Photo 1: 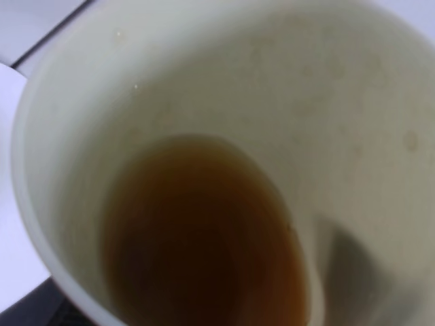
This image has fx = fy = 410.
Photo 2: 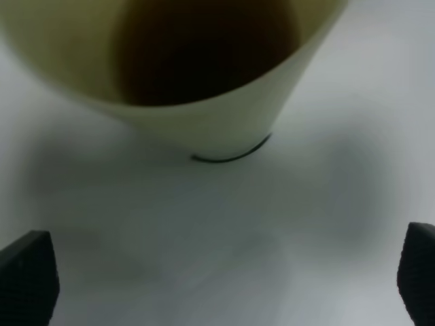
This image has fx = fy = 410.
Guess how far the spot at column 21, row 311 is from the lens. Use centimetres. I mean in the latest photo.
9.0
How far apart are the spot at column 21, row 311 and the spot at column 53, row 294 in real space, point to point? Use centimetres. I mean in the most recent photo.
1.6
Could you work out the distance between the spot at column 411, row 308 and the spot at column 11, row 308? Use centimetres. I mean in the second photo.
9.6
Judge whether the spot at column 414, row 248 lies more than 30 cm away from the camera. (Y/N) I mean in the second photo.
N.
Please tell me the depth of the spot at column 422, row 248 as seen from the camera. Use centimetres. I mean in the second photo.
10.4
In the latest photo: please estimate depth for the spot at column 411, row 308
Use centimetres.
10.7
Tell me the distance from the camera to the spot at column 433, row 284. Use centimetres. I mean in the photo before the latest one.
9.1
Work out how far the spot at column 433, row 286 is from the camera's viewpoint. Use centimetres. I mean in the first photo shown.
9.1
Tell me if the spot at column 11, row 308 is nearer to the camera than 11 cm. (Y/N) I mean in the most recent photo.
Y.
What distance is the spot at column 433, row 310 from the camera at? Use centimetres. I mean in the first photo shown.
9.1
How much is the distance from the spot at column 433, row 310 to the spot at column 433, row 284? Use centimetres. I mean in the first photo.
0.6
